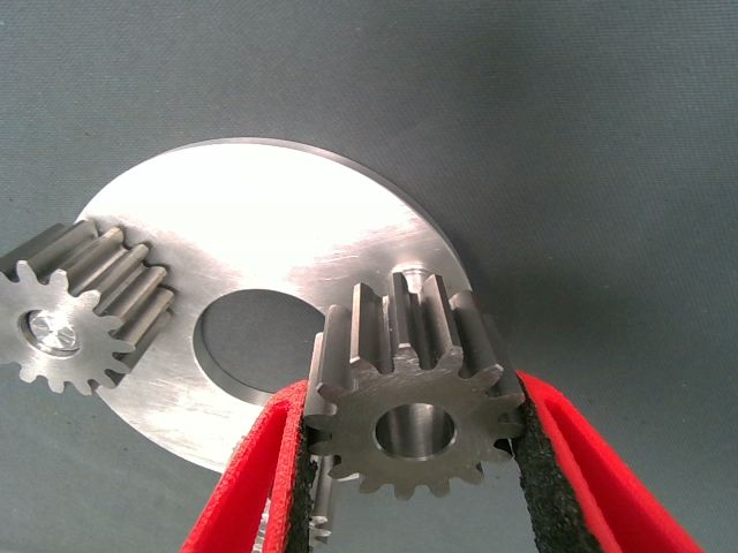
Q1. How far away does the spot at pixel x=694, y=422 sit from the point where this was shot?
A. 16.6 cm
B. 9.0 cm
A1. A.

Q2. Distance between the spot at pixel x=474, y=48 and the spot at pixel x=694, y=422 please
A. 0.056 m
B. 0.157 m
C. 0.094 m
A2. B.

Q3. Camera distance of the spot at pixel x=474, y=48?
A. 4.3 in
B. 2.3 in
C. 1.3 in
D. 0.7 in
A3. A.

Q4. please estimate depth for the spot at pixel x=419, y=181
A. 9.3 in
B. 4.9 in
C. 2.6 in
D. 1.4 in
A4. B.

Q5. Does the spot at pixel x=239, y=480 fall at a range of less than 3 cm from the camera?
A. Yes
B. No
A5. B.

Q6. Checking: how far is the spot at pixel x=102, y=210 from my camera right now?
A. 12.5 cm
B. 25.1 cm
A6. A.

